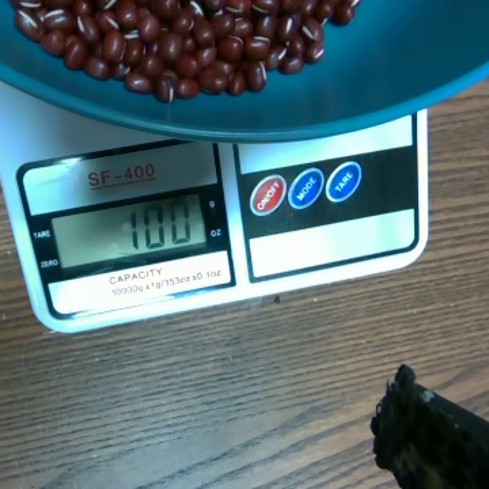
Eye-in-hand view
How far are the fingers' ends from the scale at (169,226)? I need it in centimeters.
7.4 cm

What's the left-right and up-down distance between where the gripper is pointing and the blue bowl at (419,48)? I need it in centimeters.
right: 5.5 cm, then up: 6.9 cm

How far must I push the gripper forward so the fingertips line up with the blue bowl? I need it in centimeters.
4.0 cm

